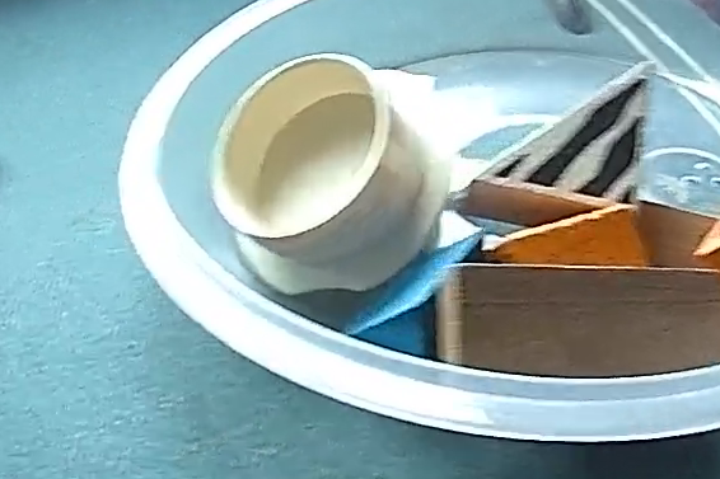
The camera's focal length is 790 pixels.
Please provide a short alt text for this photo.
A clear plastic container holds a cream cylindrical object and several colourful pieces on a blue-green surface.

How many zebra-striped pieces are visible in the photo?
One

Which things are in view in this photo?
In view are a clear plastic container, a cream ring-shaped object, a zebra-striped piece, and blue, orange and brown pieces on a blue-green surface.

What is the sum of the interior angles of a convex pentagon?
540 degrees

Could a parallel gripper set to 1 in close around the cream tape roll at (313, 168)? Reply YES or NO.
NO

